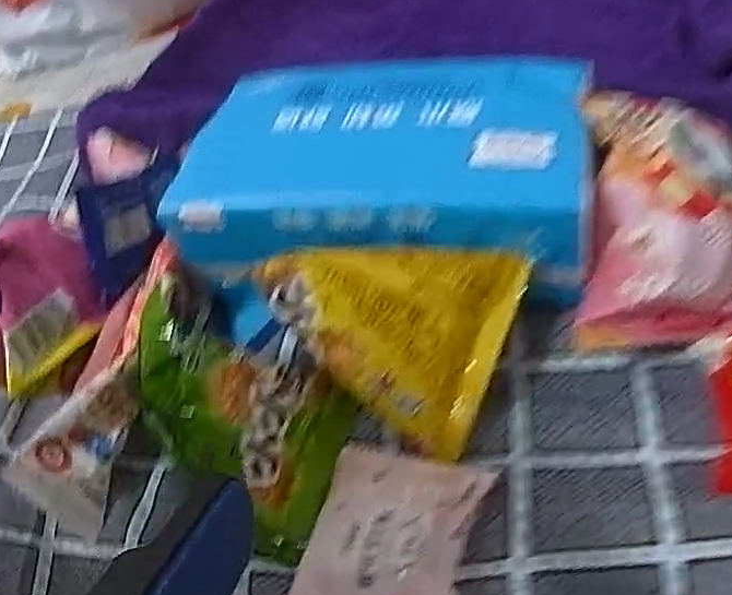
the green foil packet at pixel column 229, row 414 further from lens than the pale pink flat sachet at pixel column 384, row 556
yes

Which is closer: the yellow crinkled foil packet at pixel column 416, row 328, pixel column 138, row 7?
yellow crinkled foil packet at pixel column 416, row 328

Not the pixel distance, the real one: how far is the pink-and-white printed bag at pixel column 668, row 230 from the yellow crinkled foil packet at pixel column 416, row 328 (mm)?
85

I'd like the distance from the camera to the light-blue rectangular cardboard box at pixel column 384, row 163. Give it in mm.
226

Estimate the extra distance from the camera to pixel column 621, row 72 compared with the pink-and-white printed bag at pixel column 668, row 230. Give it in mm.
127

Which of pixel column 672, row 396 and pixel column 77, row 318 is at the front, depth-wise?
pixel column 672, row 396

